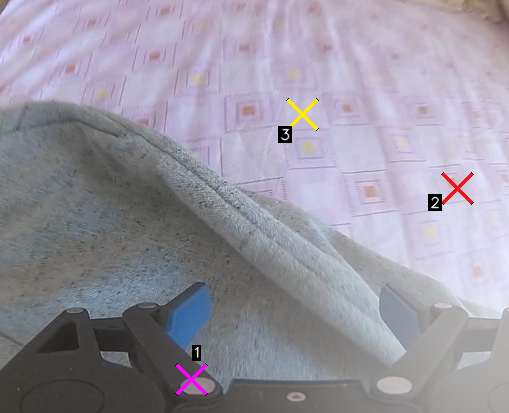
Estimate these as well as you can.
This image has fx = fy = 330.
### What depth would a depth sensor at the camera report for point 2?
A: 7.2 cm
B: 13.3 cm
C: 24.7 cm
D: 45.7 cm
C

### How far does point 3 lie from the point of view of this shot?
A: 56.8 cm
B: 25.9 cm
B

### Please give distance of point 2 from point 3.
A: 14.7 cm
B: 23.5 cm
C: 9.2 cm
A

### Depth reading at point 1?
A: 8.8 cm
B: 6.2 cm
B

